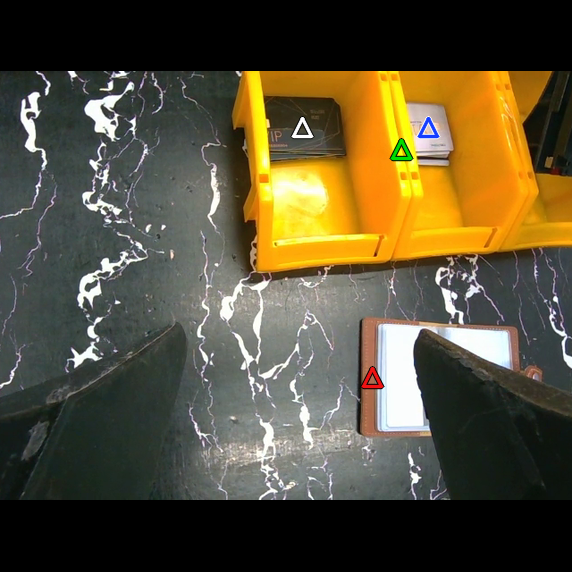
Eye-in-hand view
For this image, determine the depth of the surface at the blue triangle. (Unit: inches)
About 15 inches.

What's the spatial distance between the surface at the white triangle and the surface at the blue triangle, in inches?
Around 5 inches.

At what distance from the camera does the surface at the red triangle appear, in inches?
Depth: 13 inches.

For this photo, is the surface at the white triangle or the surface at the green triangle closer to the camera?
Closer: the surface at the green triangle

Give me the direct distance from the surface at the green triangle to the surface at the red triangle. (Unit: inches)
About 8 inches.

